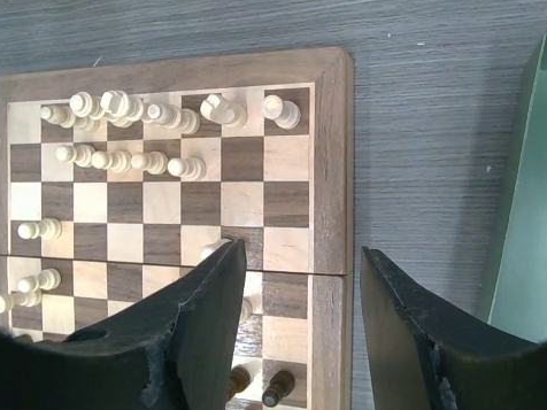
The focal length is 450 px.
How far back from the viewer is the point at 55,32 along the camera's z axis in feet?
1.247

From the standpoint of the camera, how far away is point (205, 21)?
33.3cm

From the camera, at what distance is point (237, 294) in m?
0.140

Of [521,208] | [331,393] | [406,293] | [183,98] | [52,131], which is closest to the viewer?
[406,293]

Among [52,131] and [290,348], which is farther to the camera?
[52,131]

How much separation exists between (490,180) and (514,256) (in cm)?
4.8

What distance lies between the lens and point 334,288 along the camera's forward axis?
278 mm

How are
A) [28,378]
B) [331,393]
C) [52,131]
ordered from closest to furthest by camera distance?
[28,378]
[331,393]
[52,131]

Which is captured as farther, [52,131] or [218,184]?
[52,131]

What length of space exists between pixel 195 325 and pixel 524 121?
0.658 ft

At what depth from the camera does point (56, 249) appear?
1.156 ft

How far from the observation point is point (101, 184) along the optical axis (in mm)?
337

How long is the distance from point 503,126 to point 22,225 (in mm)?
330

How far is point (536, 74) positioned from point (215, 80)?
0.192m

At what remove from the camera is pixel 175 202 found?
12.45 inches

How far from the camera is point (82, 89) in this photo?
0.342 metres

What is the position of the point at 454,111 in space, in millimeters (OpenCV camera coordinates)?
(114, -59, 275)

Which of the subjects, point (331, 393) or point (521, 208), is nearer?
point (521, 208)

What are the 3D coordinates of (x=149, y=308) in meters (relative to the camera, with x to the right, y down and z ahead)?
(-0.025, 0.021, 0.093)

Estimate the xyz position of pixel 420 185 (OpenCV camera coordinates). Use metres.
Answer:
(0.094, -0.013, 0.284)

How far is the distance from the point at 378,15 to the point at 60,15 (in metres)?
0.260

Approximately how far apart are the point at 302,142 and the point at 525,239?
0.486 ft

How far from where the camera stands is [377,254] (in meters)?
0.135
